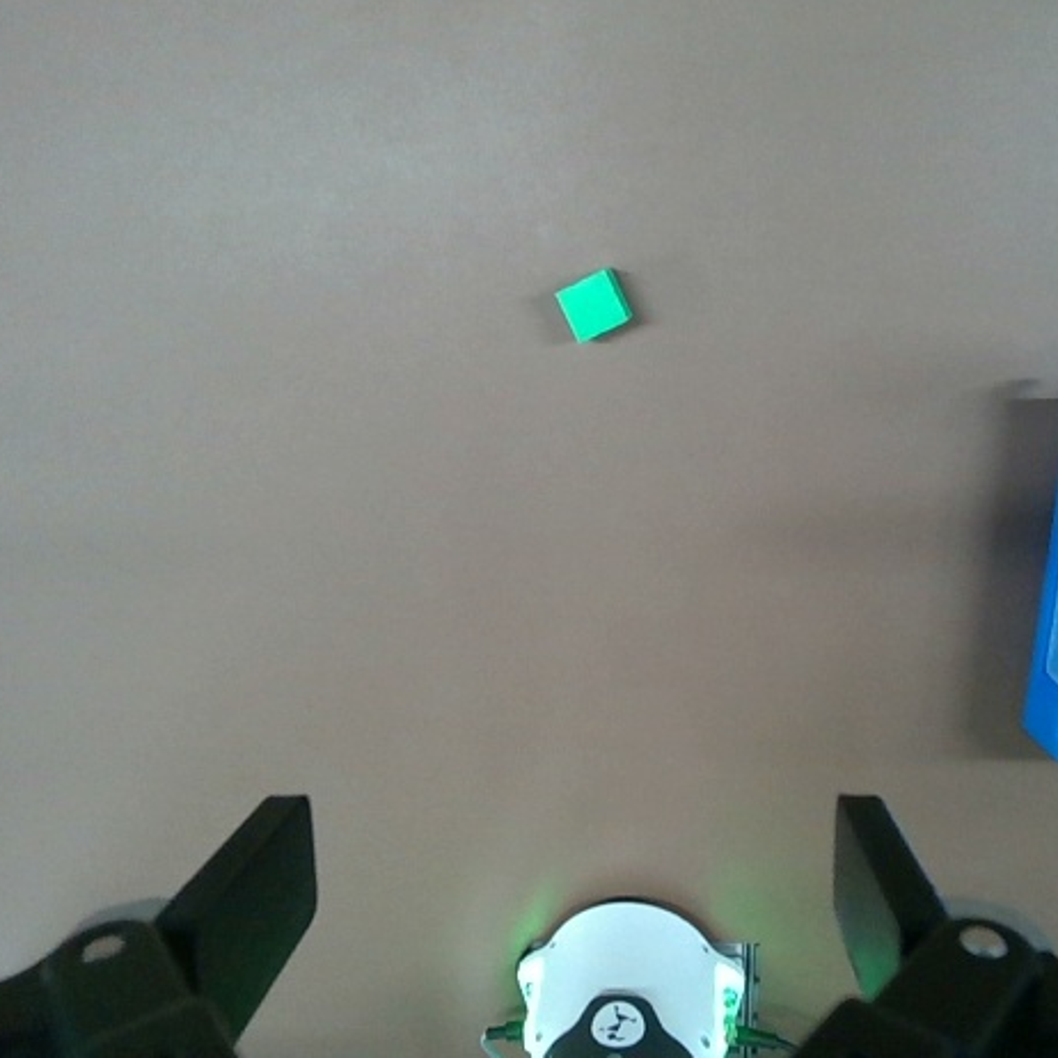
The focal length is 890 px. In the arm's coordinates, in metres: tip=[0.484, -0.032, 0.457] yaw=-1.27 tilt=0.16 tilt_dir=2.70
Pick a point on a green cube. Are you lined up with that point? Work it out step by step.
Green cube: pixel (591, 303)
Going straight down, the gripper lands at: (688, 471)
Error right in the image ≈ -0.057 m
Error up in the image ≈ 0.112 m
Image right, in the arm's axes = (cos(yaw), sin(yaw)) = (cos(-1.27), sin(-1.27)) = (0.296, -0.955)
Image up, in the arm's axes = (-sin(yaw), cos(yaw)) = (0.955, 0.296)
Move = error right · image right + error up · image up = -0.057 · (0.296, -0.955) + 0.112 · (0.955, 0.296) = (0.090, 0.088) m
Goal = tip + move = (0.484, -0.032) + (0.090, 0.088) = (0.574, 0.056) m
Length of the move = √(0.090² + 0.088²) = 0.126 m
Lined up (within 0.02 m)? 0.126 ≥ 0.02, so no
